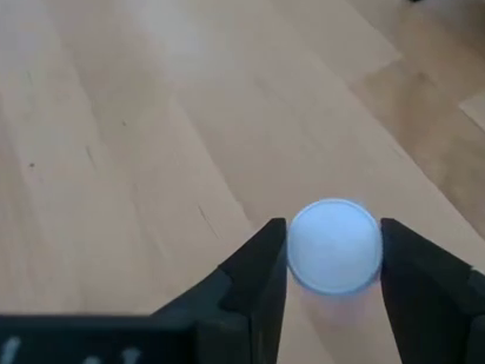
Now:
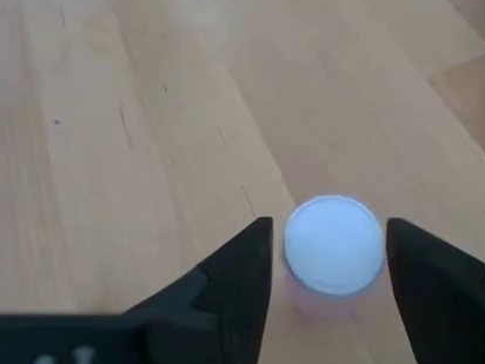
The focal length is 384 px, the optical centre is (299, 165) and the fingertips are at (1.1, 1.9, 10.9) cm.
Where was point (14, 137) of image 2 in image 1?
out of view
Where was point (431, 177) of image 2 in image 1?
[356, 172]
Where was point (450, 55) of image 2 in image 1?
[366, 63]
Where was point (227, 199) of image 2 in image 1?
[186, 215]
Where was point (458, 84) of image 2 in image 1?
[375, 87]
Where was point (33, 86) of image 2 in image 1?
[8, 136]
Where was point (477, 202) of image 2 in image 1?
[395, 187]
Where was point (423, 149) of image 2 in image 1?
[348, 148]
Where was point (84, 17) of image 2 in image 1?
[47, 70]
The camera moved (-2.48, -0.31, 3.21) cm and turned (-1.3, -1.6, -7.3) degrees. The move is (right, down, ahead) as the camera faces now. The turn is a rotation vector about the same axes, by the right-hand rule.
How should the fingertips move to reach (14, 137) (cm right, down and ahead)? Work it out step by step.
In image 1: out of view, so can't triangulate
Depth by eye ≈ 18.4 cm
Right of the camera ≈ -13.8 cm
Down from the camera ≈ -1.4 cm
Offset = (right, down, depth) − fingertips = (-13.8, -1.4, 18.4) − (1.1, 1.9, 10.9) = (-14.9, -3.3, 7.5) cm
Between the fingers? no
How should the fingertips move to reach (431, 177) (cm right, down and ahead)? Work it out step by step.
In image 1: (356, 172)
Lens distortion: small
Corrected for the turn = (356, 172) rotated by (1.3, 1.6, 7.3) degrees = (366, 171)
Parallax in x = 366 − 431 = -65 px
Pixels from centre = 366 − 299 = 67 px
Depth = (focal length × move right − pixels from centre × move ahead) / parallax = (384 × (-2.48) − 67 × 3.21) / (-65) = (-952.32 − 215.07) / (-65) = -1167.39 / (-65) = 18.0 cm
Right of the camera = (x − centre x) × depth / focal length = (431 − 299) × 18.0 / 384 = 6.2 cm
Down from the camera = (y − centre y) × depth / focal length = (177 − 165) × 18.0 / 384 = 0.6 cm
Offset = (right, down, depth) − fingertips = (6.2, 0.6, 18.0) − (1.1, 1.9, 10.9) = (5.1, -1.3, 7.1) cm
Between the fingers? no
